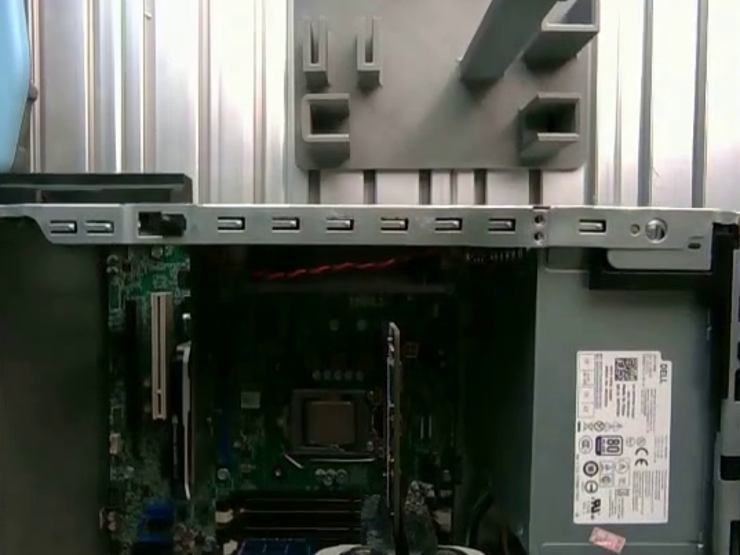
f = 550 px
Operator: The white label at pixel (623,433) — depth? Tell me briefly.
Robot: Somewhere near 24cm.
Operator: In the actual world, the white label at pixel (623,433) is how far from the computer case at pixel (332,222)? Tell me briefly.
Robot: 16cm
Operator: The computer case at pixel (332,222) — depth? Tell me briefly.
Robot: Around 22cm.
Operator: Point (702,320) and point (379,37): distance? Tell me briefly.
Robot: Around 26cm, point to point.
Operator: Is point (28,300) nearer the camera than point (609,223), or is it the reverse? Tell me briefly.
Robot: Point (609,223).
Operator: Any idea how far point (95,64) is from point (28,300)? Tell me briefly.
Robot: Around 19cm, point to point.
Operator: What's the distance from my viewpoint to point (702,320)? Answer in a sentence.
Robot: It's 24cm away.
